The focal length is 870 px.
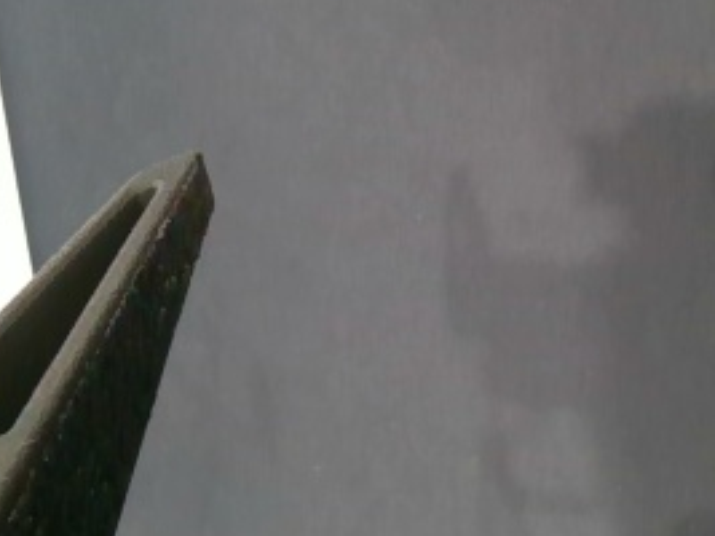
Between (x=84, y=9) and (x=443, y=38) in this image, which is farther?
(x=84, y=9)

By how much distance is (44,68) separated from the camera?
0.336 m

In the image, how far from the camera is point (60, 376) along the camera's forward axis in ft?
0.285

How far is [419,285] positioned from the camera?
302 mm

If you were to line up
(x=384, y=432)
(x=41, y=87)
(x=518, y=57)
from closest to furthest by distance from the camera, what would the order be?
(x=518, y=57) < (x=384, y=432) < (x=41, y=87)

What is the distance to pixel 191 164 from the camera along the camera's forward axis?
0.120 metres

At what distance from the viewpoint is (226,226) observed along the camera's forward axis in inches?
12.72

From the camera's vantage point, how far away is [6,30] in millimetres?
339

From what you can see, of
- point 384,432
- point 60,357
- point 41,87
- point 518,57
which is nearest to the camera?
point 60,357

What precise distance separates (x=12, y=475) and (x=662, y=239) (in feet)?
0.761

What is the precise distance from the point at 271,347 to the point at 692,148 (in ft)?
0.538

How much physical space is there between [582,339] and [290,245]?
0.108 meters

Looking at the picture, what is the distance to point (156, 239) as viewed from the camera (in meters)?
0.107

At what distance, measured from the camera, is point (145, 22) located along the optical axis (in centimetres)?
31.8

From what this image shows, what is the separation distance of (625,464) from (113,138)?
8.55 inches

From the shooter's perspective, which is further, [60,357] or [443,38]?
[443,38]

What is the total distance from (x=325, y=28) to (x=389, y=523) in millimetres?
178

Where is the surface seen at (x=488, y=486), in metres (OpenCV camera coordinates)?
(0.047, 0.077, 0.307)

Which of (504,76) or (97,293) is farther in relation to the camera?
(504,76)

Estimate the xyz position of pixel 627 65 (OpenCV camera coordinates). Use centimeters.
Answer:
(8.6, -6.4, 26.4)

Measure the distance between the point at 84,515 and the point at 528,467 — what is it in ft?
0.763

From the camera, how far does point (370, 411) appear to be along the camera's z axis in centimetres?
31.8

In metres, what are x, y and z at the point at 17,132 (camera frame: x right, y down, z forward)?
(-0.127, -0.052, 0.346)
